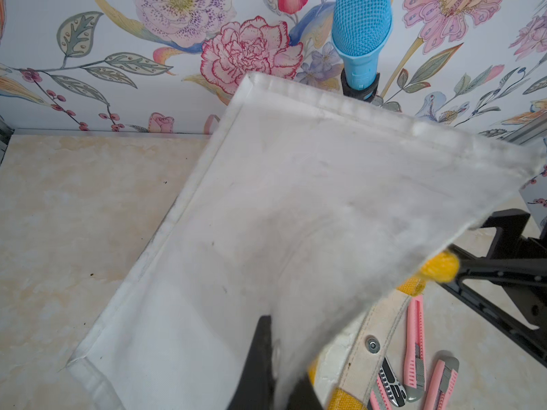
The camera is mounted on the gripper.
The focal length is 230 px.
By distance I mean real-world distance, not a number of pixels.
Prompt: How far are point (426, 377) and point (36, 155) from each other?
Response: 74.3 centimeters.

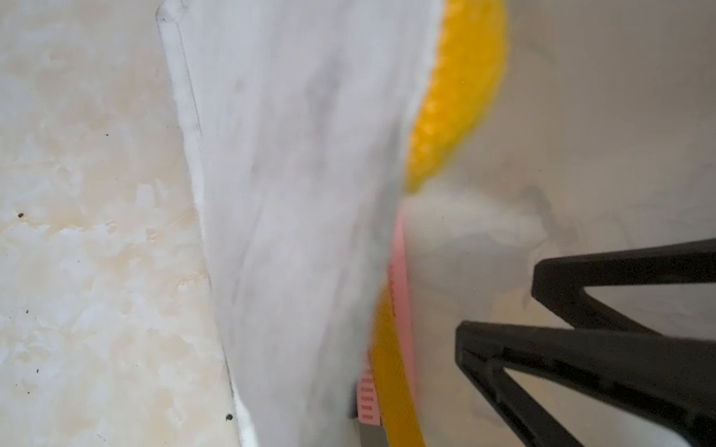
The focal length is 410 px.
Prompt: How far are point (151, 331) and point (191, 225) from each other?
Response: 7.2 centimeters.

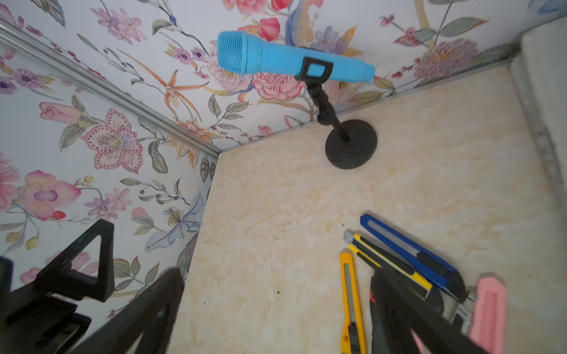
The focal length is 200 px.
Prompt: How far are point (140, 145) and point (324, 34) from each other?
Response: 58.3 centimeters.

